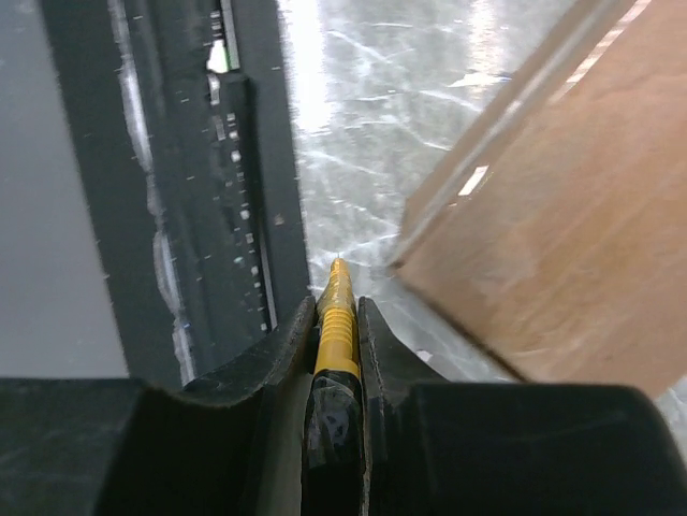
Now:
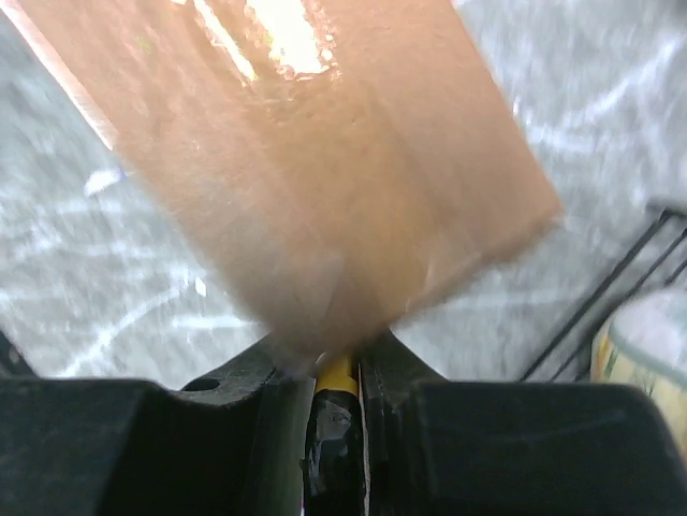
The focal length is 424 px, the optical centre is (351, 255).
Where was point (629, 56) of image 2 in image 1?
out of view
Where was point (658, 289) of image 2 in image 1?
out of view
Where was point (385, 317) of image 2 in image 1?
moved
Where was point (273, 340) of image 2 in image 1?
on the gripper
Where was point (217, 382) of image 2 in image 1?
on the gripper
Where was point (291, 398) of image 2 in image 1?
on the gripper
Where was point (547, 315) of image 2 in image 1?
out of view
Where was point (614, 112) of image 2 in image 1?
out of view
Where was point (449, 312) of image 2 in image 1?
out of view
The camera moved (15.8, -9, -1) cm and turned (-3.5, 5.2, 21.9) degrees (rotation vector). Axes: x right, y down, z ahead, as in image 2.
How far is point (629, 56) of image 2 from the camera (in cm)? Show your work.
Same point in image 1: out of view, so can't triangulate
Depth ≈ 24.6 cm
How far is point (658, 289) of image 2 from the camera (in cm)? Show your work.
Same point in image 1: out of view, so can't triangulate
Depth ≈ 27.1 cm
